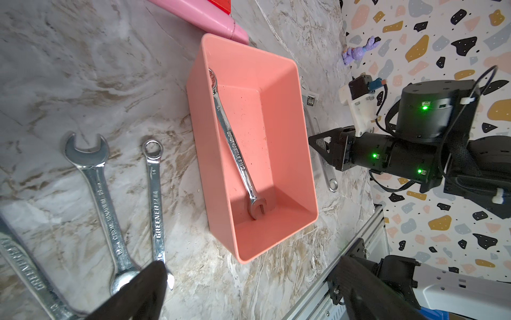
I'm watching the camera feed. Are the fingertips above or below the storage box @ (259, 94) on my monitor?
below
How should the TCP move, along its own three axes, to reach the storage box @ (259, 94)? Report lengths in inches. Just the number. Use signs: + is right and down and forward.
(0.5, -2.0, 11.2)
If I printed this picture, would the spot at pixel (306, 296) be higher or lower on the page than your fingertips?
lower
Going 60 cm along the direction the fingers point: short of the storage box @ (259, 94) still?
no
